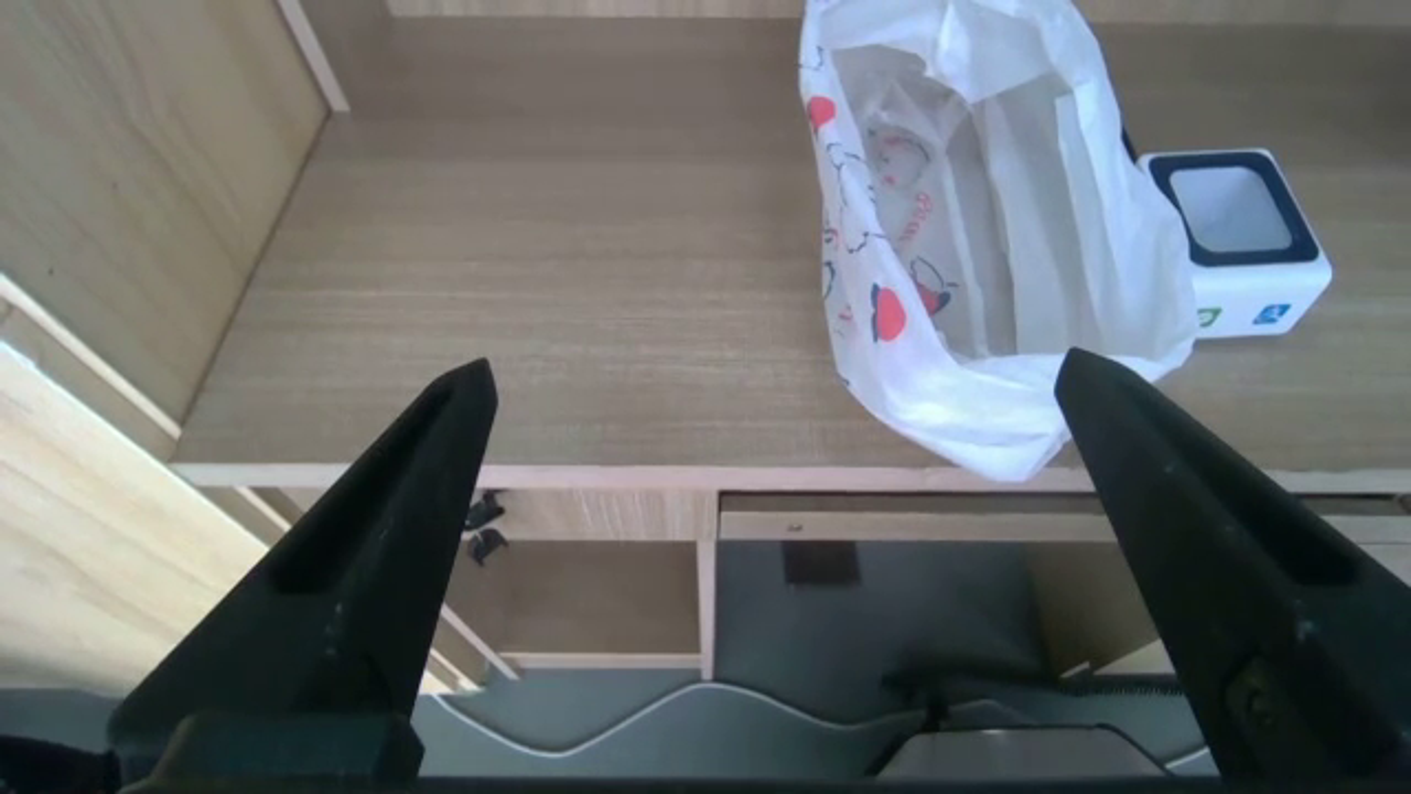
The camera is 36.9 cm above the tabletop.
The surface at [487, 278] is 0.0 cm above the tabletop.
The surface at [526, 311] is 0.0 cm above the tabletop.
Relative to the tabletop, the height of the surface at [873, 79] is 5.8 cm.
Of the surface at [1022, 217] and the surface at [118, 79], the surface at [118, 79] is higher.
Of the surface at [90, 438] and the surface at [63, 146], the surface at [63, 146] is higher.
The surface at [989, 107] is 6.5 cm above the tabletop.
